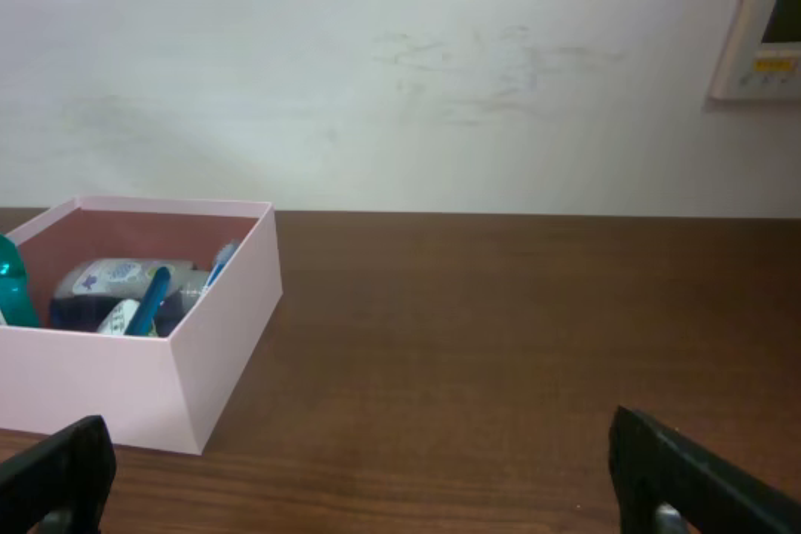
the soap box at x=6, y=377 forward distance from tips along the gripper's pointing direction ... 16.0 centimeters.
the soap box lateral offset from jaws ... Left by 20.4 centimeters.
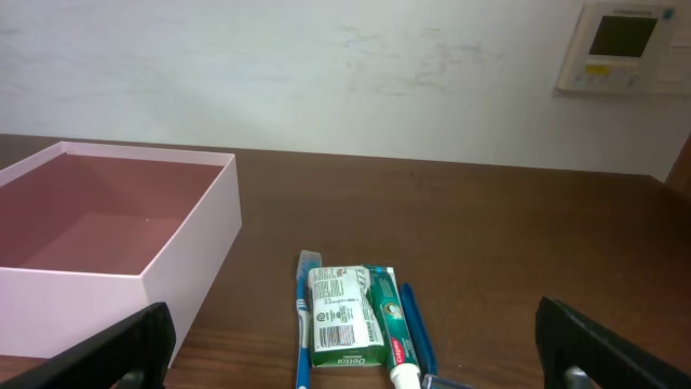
the green packet at x=347, y=341 forward distance from tips along the gripper's pointing direction ... 11.4 centimeters.
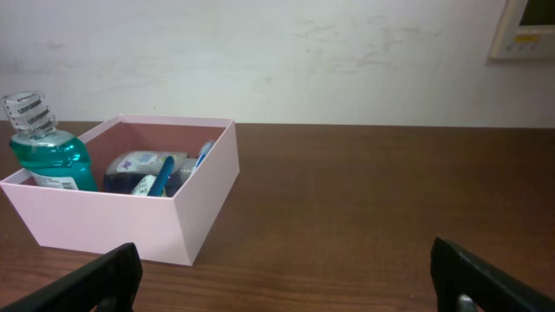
the mouthwash bottle forward distance from tips along the gripper's pointing direction ... 16.8 centimeters.
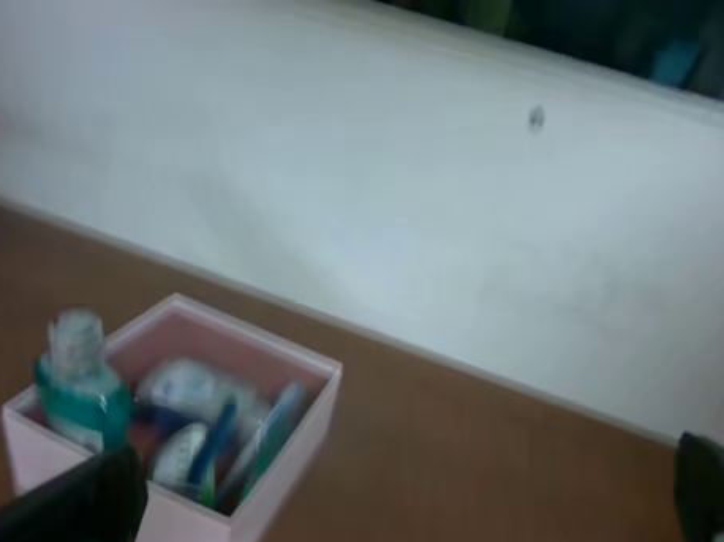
the bottle forward distance from tips along the gripper's pointing direction ... 21.1 centimeters.
